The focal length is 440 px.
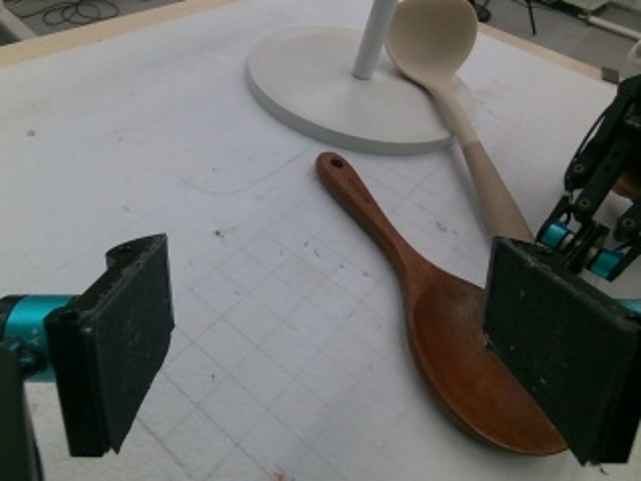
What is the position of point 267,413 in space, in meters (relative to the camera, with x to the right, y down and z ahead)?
(-0.023, 0.076, 0.189)

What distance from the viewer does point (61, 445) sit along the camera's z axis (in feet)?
0.531

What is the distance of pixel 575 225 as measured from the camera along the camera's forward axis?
275 mm

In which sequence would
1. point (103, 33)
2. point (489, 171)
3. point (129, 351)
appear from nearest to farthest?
point (129, 351) < point (489, 171) < point (103, 33)

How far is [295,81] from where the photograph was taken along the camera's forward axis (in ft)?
1.211

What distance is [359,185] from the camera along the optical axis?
0.945 ft

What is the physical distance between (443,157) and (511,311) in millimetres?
278

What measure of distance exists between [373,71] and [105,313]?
374mm

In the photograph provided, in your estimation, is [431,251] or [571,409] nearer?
[571,409]

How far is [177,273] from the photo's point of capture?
8.98 inches

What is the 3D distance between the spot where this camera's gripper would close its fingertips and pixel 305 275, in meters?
0.132

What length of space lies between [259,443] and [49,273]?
0.446ft

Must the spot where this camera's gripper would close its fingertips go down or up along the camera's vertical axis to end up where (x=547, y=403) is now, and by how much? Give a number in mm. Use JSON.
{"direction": "down", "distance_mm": 22}

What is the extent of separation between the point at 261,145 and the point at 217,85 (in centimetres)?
8.8

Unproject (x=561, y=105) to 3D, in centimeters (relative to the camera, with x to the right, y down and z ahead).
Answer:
(24.8, -14.0, 46.8)

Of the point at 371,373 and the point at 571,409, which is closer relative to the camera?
the point at 571,409

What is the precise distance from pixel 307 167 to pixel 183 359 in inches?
6.53

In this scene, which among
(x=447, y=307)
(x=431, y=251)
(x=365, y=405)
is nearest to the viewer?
(x=365, y=405)

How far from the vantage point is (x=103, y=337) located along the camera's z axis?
65mm

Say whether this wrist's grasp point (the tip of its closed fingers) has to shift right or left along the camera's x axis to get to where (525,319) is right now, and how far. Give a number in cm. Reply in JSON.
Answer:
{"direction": "right", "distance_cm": 4.1}

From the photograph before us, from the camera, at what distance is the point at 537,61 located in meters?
0.542

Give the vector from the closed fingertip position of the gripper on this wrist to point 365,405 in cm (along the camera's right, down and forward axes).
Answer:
(2.0, 6.8, 8.7)

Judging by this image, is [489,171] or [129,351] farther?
[489,171]

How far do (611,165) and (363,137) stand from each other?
0.155m

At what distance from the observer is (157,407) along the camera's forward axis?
0.179 m

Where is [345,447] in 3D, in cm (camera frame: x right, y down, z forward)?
(1.0, 8.8, 18.6)

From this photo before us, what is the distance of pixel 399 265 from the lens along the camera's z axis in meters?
0.250
